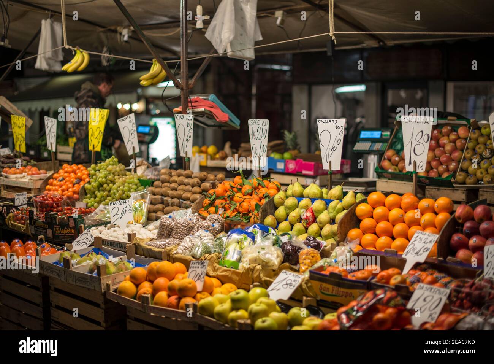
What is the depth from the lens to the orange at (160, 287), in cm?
290.2
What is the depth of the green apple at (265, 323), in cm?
228.3
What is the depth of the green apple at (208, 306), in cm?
257.2
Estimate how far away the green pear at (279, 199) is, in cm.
390.2
